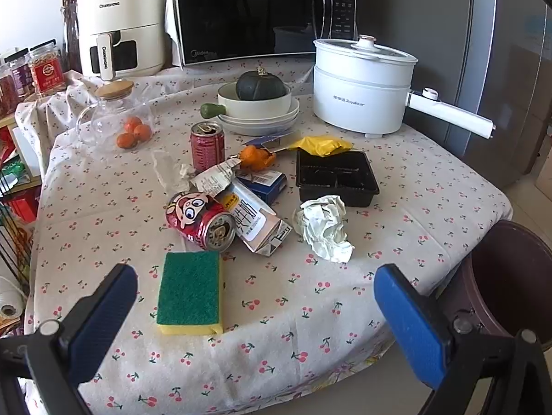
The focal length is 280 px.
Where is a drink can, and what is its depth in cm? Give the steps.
Location: (206, 135)
Opposite edges: (191, 148), (224, 144)
Apparent span = √((224 − 191)² + (148 − 144)²) = 33 px
Real span ≈ 5.0 cm
Distance = focal length × real span / apparent span = 280 × 5.0 / 33 = 42.4 cm
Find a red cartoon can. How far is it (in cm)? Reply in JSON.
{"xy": [196, 216], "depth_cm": 30.4}
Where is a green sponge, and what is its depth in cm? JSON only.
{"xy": [188, 305], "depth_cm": 24.4}
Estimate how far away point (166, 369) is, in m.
0.21
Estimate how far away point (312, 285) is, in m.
0.29
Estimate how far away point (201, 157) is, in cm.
41.6
